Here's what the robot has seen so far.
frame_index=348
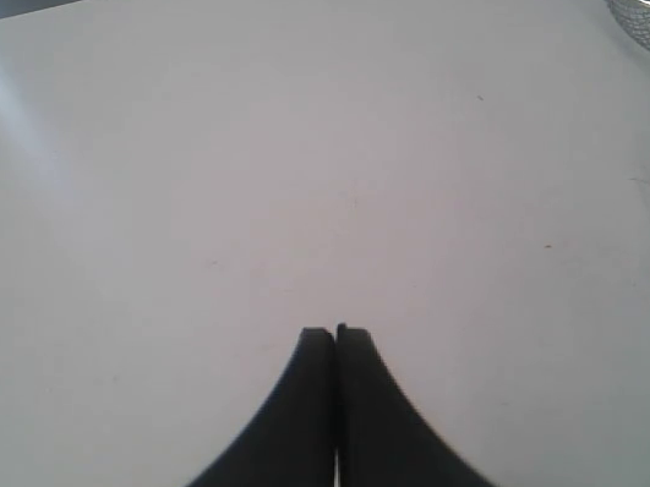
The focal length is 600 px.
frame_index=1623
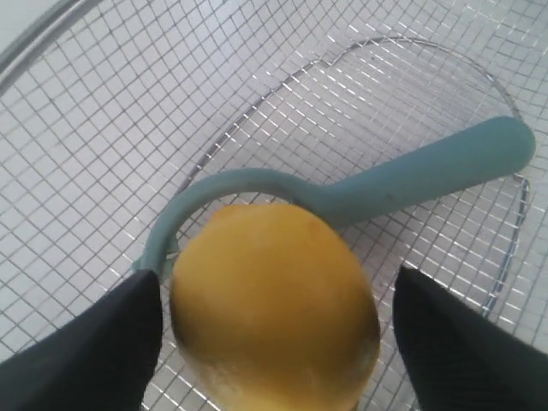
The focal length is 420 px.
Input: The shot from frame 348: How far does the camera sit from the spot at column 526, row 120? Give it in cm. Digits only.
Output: 36.9
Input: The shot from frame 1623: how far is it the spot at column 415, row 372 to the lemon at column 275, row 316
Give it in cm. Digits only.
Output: 4.1
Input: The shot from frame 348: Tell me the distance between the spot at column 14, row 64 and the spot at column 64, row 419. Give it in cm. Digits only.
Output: 40.0
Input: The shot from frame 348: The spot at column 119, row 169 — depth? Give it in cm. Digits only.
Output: 40.7
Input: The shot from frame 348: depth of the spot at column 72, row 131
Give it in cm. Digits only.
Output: 45.0
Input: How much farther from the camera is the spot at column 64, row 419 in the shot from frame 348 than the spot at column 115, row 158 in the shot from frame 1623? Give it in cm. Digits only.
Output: 12.0
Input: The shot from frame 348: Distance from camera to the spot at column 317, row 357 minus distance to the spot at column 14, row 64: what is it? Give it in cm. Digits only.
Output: -44.8
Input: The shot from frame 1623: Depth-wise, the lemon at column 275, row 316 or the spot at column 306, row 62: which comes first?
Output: lemon at column 275, row 316
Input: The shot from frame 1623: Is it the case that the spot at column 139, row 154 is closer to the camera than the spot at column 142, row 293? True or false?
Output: false
